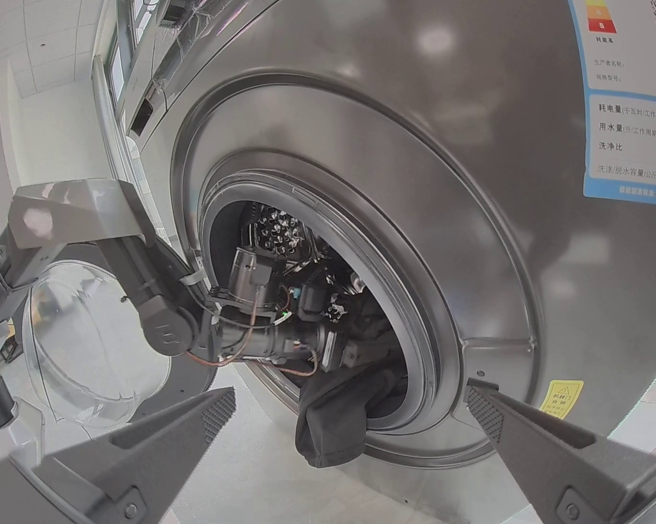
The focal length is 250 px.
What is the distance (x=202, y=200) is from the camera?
0.848ft

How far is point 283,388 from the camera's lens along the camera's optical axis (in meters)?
0.393

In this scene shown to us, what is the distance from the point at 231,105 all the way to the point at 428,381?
24.4 centimetres

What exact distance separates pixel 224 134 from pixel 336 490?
2.190 feet

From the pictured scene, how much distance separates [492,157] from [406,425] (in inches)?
9.67

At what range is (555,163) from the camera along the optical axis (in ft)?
0.211

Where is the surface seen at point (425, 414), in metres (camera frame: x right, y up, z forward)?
(0.083, -0.133, 0.185)

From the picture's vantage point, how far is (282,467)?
50.8 centimetres

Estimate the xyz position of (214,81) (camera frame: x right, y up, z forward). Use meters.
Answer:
(-0.083, 0.130, 0.148)

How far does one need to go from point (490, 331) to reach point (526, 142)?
95mm

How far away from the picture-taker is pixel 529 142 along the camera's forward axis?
67 mm

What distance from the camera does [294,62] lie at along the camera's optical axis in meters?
0.108

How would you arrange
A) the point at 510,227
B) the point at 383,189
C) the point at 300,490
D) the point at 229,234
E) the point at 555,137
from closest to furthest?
the point at 555,137, the point at 510,227, the point at 383,189, the point at 229,234, the point at 300,490

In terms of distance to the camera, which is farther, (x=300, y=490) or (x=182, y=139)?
(x=300, y=490)

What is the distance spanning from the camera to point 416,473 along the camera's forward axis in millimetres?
254

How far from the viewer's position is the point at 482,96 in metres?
0.070

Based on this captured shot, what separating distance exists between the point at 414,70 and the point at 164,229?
17.87 inches

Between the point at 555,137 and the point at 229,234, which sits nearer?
the point at 555,137

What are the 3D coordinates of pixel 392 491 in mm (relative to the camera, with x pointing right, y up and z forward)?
(115, -439, 358)

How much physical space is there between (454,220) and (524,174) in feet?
0.117

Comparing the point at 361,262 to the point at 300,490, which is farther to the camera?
the point at 300,490

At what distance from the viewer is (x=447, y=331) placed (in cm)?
13.6

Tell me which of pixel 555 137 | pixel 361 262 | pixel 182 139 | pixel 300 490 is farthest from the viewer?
pixel 300 490
